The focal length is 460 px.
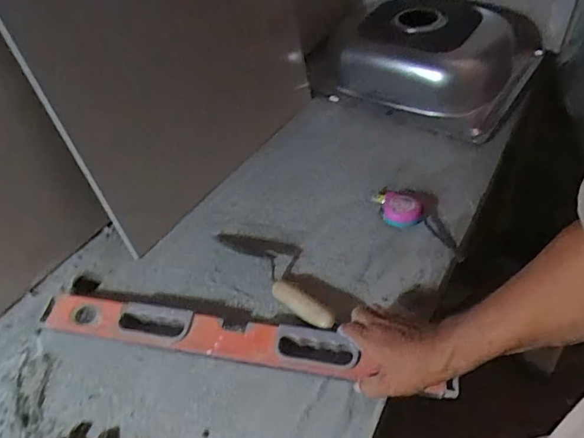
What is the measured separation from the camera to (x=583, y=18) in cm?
121.8

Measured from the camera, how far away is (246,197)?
0.91 m

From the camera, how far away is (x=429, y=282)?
0.74 metres

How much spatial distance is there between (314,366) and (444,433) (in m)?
0.72

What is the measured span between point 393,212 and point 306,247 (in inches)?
6.71

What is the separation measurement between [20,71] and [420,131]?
0.80 metres

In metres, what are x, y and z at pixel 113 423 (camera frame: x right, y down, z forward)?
(-0.230, 0.263, 0.597)

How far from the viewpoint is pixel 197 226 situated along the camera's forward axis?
0.83m

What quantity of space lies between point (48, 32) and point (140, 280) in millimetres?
376

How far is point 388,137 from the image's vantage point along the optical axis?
103.6 cm

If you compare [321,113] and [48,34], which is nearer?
[48,34]

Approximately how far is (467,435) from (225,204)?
827 millimetres

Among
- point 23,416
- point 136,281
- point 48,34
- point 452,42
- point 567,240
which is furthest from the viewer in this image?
point 452,42

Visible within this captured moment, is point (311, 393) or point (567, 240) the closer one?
point (567, 240)

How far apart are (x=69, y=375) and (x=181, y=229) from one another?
292 mm

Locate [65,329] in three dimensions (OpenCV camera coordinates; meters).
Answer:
(-0.334, 0.163, 0.686)

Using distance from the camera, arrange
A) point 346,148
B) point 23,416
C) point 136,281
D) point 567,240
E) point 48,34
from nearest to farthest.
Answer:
point 567,240 < point 48,34 < point 23,416 < point 136,281 < point 346,148

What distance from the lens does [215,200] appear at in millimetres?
890

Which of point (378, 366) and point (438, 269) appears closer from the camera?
point (378, 366)

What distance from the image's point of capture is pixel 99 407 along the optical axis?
61.1 cm

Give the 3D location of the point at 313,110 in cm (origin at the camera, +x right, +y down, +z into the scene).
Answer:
(5.0, -24.8, 106.9)

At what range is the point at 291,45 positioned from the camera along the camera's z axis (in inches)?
47.22

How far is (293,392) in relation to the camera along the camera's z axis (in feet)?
1.97
